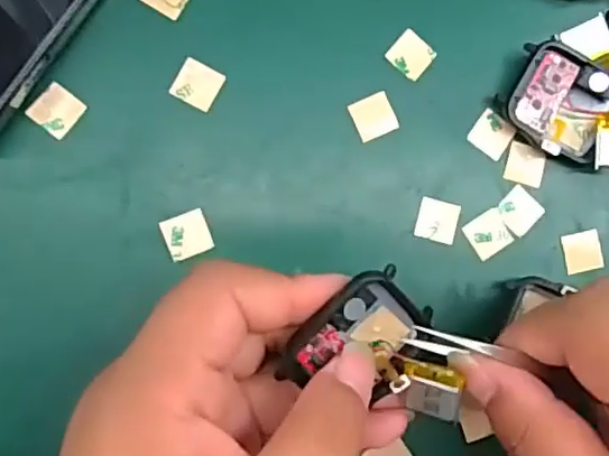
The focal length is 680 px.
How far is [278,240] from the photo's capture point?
10.02 inches

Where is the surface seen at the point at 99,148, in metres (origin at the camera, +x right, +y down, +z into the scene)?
(-0.072, -0.029, 0.252)

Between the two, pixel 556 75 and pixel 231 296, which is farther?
pixel 556 75

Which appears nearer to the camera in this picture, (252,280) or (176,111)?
(252,280)

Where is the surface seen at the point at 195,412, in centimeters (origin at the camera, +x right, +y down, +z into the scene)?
(-2.8, 4.8, 18.5)

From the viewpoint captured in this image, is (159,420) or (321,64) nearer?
(159,420)

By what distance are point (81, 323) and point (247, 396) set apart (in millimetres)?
70

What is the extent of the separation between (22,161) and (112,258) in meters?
0.046

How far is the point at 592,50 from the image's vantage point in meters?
0.251

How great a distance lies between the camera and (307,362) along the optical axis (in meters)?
0.214

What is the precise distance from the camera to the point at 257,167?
0.834ft

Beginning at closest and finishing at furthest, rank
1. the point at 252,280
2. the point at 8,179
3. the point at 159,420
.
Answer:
the point at 159,420, the point at 252,280, the point at 8,179

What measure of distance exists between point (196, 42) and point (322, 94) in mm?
50

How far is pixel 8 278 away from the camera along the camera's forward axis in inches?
9.82

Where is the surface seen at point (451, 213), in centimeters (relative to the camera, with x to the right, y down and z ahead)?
(5.6, -0.6, 25.8)

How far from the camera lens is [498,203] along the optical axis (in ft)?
0.851

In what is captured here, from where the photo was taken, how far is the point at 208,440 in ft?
0.606

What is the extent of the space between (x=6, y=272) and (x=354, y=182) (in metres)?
0.125

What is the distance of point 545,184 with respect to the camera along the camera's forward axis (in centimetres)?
26.2

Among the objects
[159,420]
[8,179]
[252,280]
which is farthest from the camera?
[8,179]

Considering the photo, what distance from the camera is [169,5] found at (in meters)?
0.253

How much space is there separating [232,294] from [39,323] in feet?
0.300

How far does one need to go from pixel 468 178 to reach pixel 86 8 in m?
0.151
